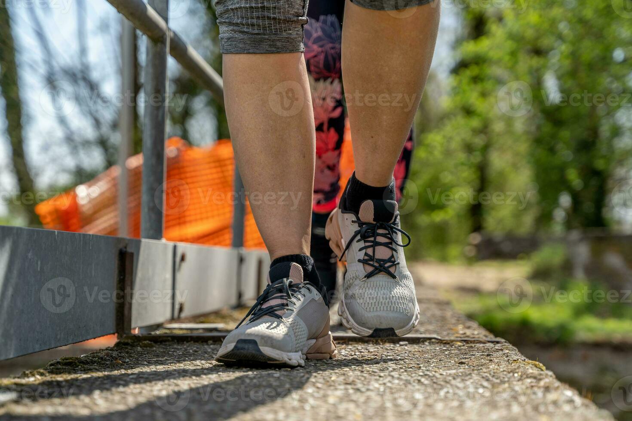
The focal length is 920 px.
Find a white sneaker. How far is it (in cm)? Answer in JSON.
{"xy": [373, 270], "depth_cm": 114.8}
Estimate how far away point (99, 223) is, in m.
2.361
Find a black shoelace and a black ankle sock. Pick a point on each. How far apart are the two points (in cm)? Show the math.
Black shoelace: pixel (275, 294), depth ~ 106.4 cm
Black ankle sock: pixel (306, 271), depth ~ 110.8 cm
Gap across the image ~ 4.3 cm
Depth gap = 110.8 - 106.4 = 4.4 cm
Total distance = sqrt(gap across the image**2 + depth gap**2) = sqrt(4.3**2 + 4.4**2) = 6.2 cm
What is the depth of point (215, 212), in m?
2.188
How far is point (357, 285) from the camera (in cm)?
114.4
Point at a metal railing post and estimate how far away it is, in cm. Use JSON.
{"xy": [126, 118], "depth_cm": 289.8}
